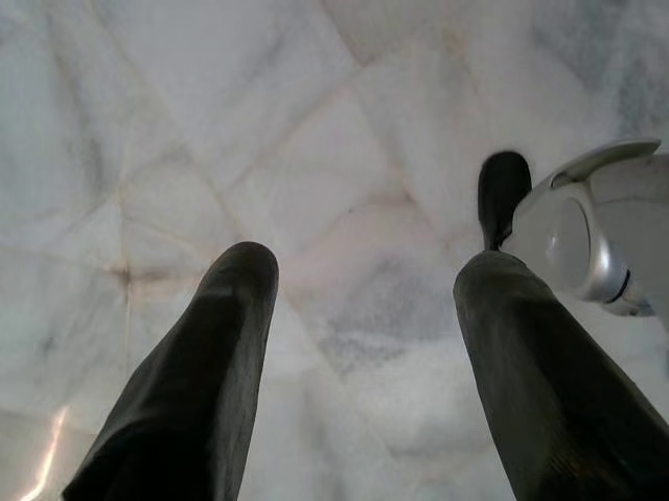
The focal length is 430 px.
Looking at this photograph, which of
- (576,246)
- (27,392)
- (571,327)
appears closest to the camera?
(571,327)

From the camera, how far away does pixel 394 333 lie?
2.145 feet

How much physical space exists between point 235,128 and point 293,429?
19.67 inches

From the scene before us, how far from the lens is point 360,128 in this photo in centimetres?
61.3

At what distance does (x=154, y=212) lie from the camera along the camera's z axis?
2.243 ft

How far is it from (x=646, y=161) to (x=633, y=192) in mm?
20

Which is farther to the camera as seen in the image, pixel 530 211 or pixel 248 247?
pixel 530 211

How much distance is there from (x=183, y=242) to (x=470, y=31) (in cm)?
52.8

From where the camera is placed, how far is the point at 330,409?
693 millimetres

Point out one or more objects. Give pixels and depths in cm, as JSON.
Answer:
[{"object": "marble floor", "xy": [210, 124], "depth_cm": 64.7}]

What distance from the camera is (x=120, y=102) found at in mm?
666

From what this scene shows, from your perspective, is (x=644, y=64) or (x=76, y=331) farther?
(x=76, y=331)

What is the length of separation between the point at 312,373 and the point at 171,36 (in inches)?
22.34

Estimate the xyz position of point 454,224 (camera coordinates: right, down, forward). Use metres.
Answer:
(0.169, -0.033, 0.612)

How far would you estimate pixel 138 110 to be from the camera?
0.663 metres

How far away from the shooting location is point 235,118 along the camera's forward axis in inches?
25.17

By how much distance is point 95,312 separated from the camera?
0.733m

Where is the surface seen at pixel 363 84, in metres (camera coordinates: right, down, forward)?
(0.037, -0.234, 0.603)
